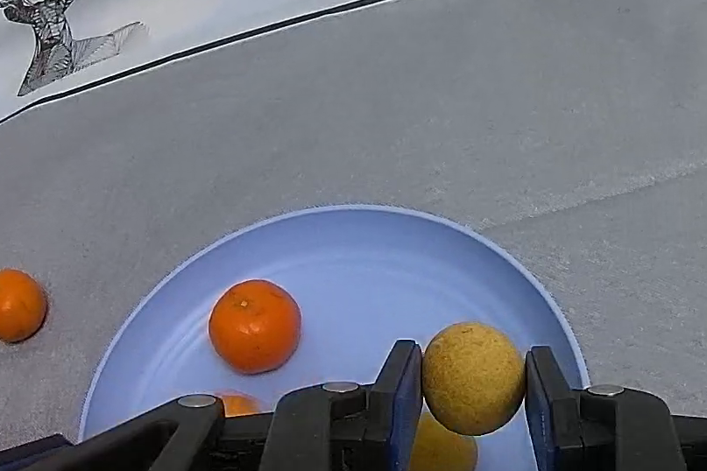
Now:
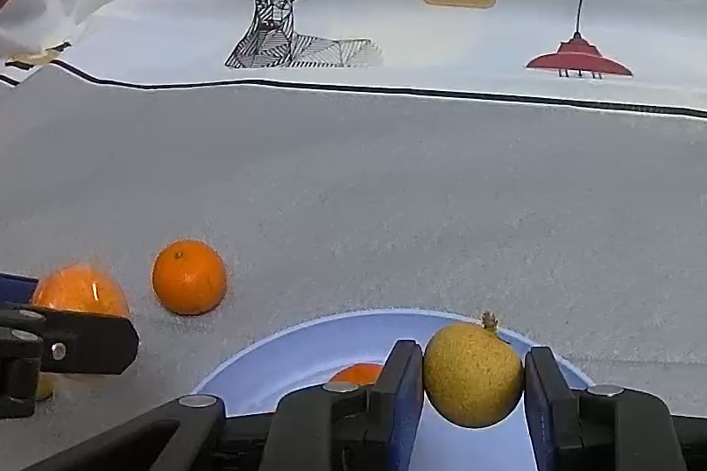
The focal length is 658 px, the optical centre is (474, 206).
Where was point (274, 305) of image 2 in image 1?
[86, 304]
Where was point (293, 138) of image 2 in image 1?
[80, 141]
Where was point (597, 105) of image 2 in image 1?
[356, 4]
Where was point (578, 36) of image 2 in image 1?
out of view
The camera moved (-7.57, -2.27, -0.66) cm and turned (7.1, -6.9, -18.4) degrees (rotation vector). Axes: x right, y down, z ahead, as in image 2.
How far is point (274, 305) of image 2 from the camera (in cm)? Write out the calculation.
In image 1: (86, 304)
Lens distortion: too large to triangulate
Depth by eye ≈ 32.0 cm
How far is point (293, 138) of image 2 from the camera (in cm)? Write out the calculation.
In image 1: (80, 141)
Lens distortion: too large to triangulate
Depth by eye ≈ 41.6 cm
